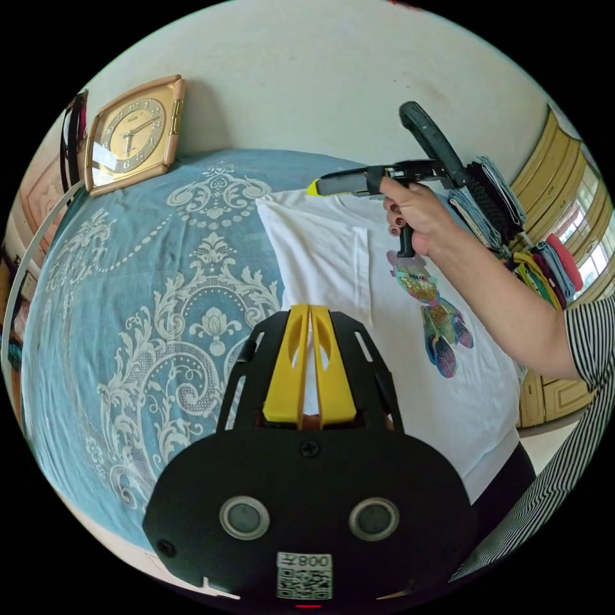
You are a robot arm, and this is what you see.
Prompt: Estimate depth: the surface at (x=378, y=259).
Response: 30.1 centimeters

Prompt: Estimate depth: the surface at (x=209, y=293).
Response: 20.7 centimeters

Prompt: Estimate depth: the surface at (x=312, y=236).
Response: 28.7 centimeters

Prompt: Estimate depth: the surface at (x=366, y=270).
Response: 28.0 centimeters

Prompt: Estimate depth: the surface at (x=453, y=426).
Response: 18.6 centimeters

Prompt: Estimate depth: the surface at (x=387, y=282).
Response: 27.9 centimeters

